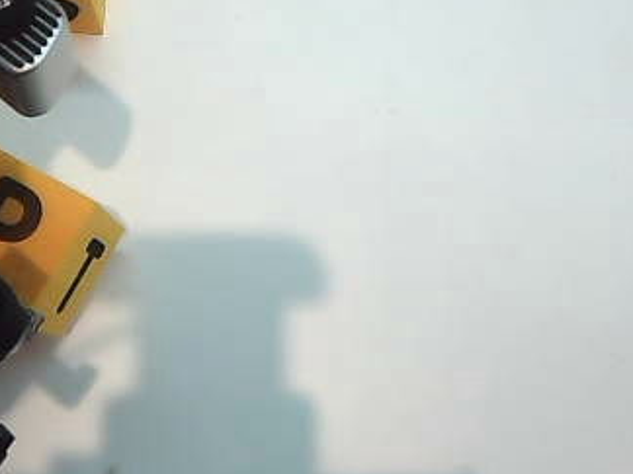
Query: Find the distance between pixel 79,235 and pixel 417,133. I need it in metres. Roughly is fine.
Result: 0.16m
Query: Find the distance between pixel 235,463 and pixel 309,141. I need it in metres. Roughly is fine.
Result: 0.14m
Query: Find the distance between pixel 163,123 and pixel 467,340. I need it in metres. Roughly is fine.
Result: 0.16m
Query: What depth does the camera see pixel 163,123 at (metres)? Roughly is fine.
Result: 0.38m
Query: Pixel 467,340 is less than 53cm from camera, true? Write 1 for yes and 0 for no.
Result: 1
